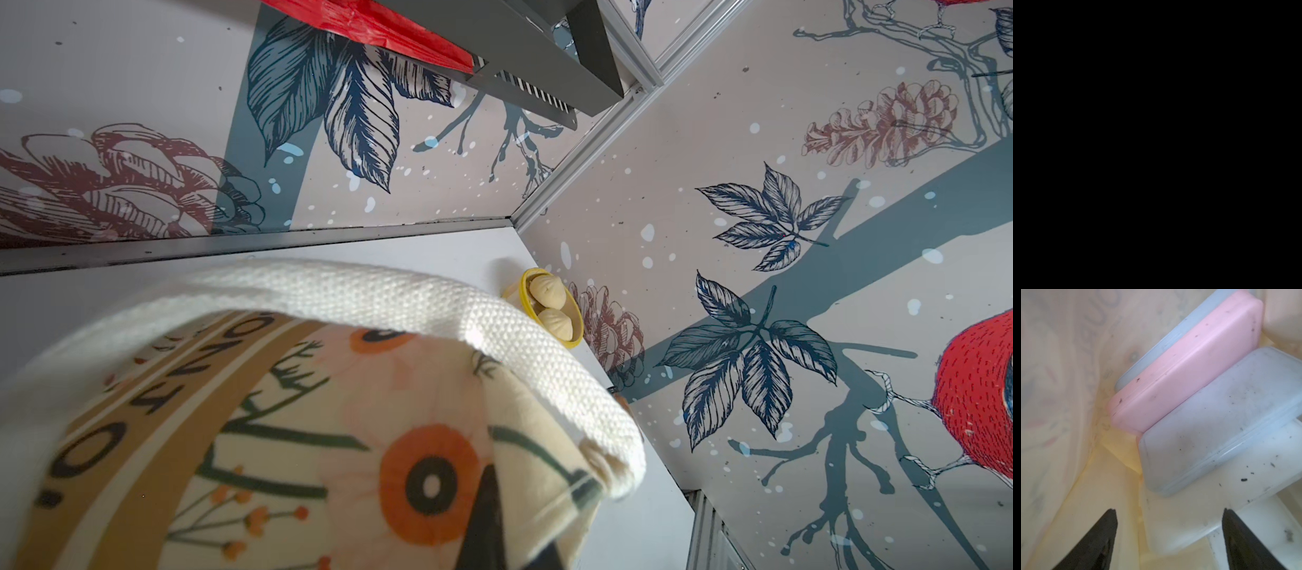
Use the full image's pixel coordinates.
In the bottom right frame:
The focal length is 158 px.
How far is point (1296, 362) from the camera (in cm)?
15.7
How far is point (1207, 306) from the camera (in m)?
0.177
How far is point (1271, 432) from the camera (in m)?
0.159
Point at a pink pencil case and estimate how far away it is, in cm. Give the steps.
Position in the image: (1189, 368)
Opposite edges: (1172, 345), (1206, 384)
Size in pixels = √((1206 − 1172)² + (384 − 345)²) = 52 px
Actual size ≈ 6.2 cm
Distance from the camera = focal length × actual size ÷ size in pixels = 158 × 6.2 ÷ 52 = 18.8 cm
